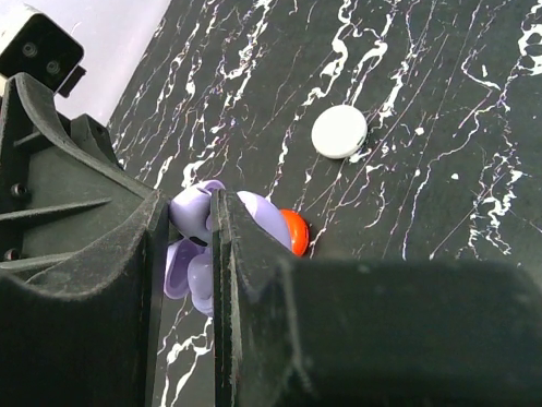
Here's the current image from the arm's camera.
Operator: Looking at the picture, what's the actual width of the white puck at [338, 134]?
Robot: 4.9 cm
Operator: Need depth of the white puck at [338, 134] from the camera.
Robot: 37.4 cm
